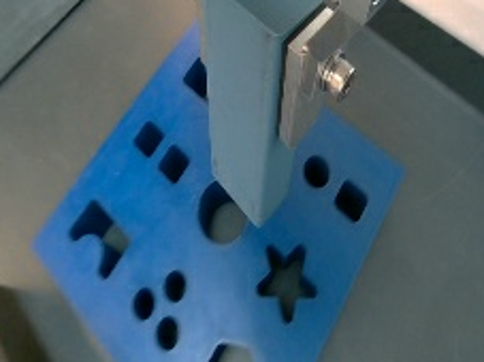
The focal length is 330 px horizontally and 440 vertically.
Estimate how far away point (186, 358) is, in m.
0.24
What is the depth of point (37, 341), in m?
0.30
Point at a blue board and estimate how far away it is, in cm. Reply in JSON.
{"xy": [131, 245], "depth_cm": 27.6}
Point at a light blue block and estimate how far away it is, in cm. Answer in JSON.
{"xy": [252, 3], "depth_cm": 11.3}
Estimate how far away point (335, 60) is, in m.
0.11
